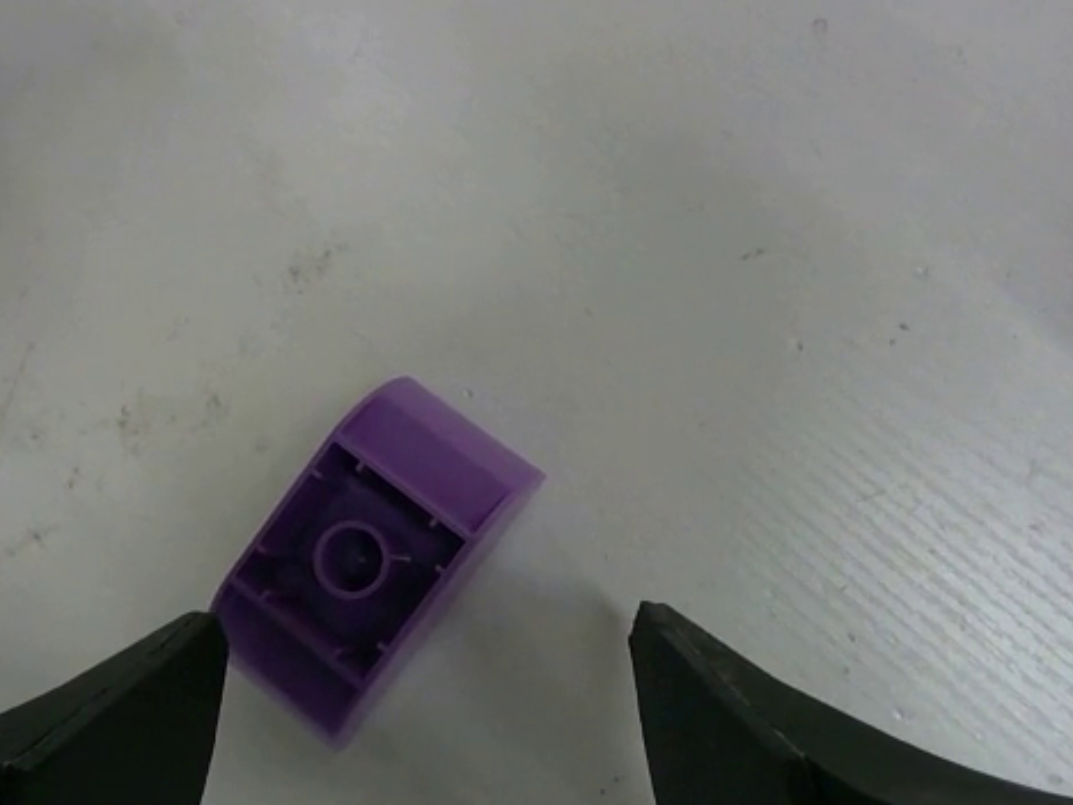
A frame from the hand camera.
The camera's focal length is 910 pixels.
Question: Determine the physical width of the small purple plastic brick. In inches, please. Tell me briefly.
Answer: Around 1.3 in across.

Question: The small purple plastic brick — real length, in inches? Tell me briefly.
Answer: 2.3 in, roughly.

